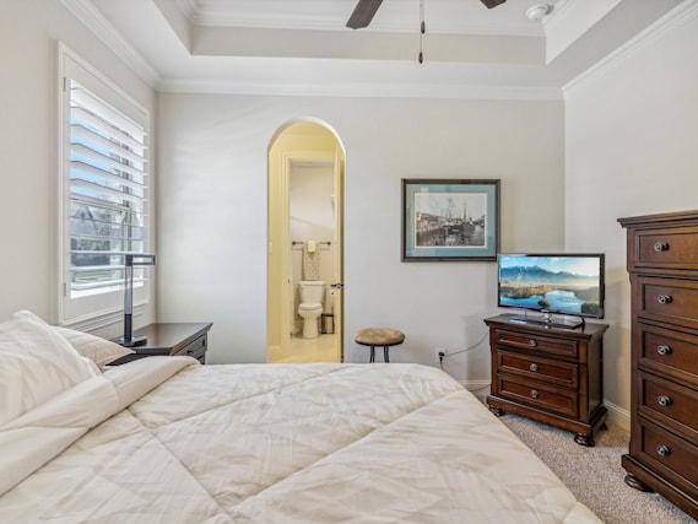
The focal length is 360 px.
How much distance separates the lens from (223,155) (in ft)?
10.0

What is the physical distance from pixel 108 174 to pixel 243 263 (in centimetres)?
114

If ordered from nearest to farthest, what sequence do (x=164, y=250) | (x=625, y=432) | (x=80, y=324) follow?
(x=80, y=324) < (x=625, y=432) < (x=164, y=250)

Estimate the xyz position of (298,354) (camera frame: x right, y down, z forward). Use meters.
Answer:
(-0.62, 1.13, 4.45)

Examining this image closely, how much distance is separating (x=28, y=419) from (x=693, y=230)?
2558mm

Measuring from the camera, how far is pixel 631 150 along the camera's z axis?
2538 millimetres

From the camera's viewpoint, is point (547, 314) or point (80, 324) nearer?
point (80, 324)

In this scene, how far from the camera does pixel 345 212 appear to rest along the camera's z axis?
3.16 m

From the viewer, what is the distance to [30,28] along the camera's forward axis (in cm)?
176

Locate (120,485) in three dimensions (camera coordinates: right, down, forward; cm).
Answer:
(-51, 50, 80)

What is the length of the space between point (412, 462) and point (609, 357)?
2.57m

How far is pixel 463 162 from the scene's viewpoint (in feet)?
10.4

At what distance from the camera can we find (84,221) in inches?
84.2

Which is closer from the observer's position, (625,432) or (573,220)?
(625,432)

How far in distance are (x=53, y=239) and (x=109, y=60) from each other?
131cm

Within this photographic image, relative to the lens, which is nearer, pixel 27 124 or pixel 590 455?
pixel 27 124

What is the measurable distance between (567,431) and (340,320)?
1.91 m

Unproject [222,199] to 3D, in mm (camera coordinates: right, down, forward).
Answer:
(-1067, -529, 3058)

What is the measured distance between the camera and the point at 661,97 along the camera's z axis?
2.31 metres

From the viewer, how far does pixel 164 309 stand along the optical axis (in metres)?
3.05

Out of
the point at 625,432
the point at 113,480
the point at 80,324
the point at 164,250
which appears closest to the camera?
the point at 113,480

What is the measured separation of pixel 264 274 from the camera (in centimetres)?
308

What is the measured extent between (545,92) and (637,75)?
773 millimetres
